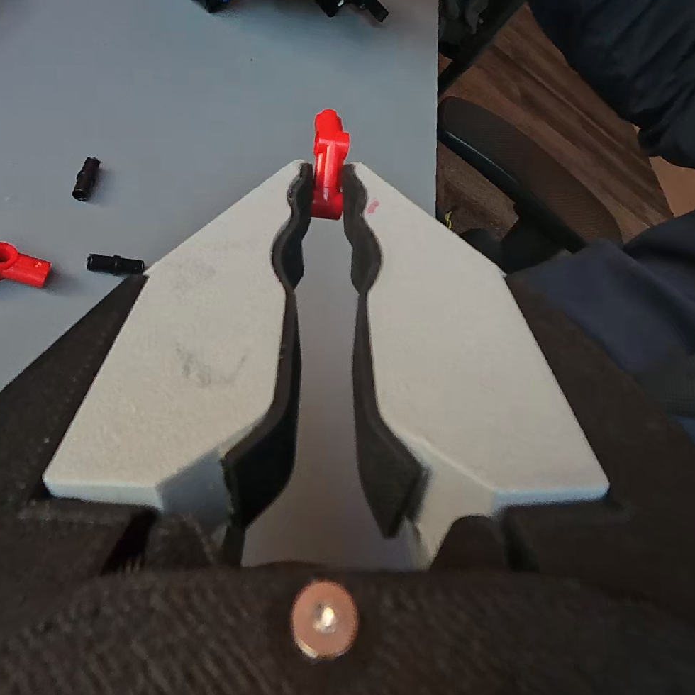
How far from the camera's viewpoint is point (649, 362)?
268 millimetres

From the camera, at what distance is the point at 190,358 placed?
0.082 m

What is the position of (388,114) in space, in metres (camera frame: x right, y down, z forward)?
(0.025, -0.142, 0.325)

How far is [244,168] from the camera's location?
0.227 meters

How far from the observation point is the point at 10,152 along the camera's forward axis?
0.166 m

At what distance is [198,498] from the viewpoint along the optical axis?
70mm

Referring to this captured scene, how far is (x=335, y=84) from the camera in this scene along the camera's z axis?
30.4 centimetres

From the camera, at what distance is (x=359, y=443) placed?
81 mm

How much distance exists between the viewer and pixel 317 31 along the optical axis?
12.70 inches

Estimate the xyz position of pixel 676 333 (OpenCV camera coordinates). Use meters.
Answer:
(0.149, -0.009, 0.271)

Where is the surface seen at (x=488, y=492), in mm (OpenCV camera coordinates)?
(15, 15, 69)

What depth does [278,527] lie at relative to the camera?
173 mm
